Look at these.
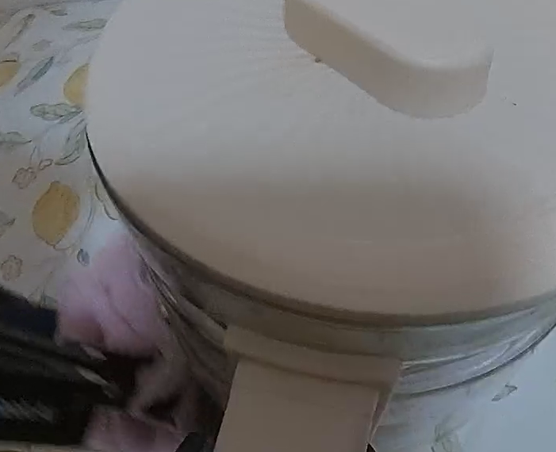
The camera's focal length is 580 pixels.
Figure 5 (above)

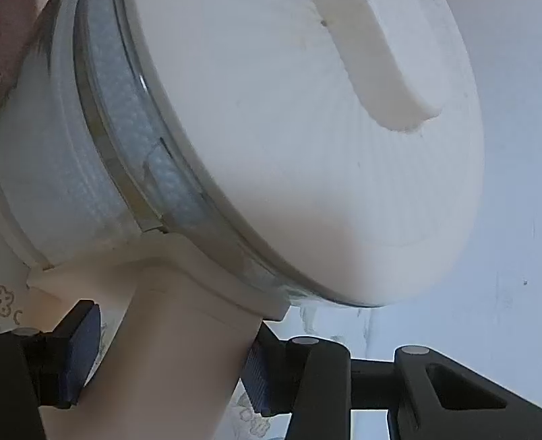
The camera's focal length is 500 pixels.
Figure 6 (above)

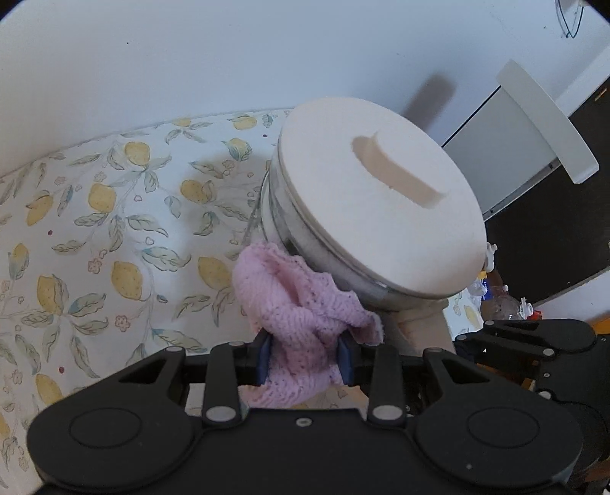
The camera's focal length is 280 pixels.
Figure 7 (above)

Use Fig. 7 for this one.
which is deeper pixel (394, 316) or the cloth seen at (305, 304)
pixel (394, 316)
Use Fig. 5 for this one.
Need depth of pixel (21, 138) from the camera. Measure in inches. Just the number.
15.9
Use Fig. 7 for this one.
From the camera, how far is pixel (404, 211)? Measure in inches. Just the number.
5.5
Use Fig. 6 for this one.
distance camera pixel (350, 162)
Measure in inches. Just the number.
4.2
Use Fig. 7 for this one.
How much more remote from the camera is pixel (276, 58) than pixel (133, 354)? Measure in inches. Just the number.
4.2
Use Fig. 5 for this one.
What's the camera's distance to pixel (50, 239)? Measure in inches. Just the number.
13.7
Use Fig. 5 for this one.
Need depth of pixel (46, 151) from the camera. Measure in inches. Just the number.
15.5
